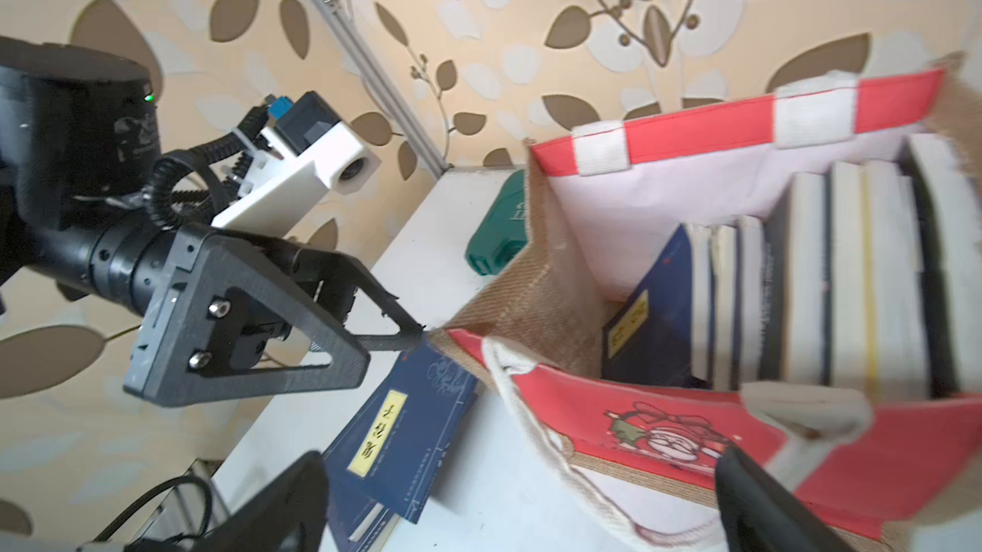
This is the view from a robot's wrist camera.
sideways move to the book seen at (794, 345): 13.5 cm right
the yellow title label seen at (369, 449) fingertip range: 43.9 cm
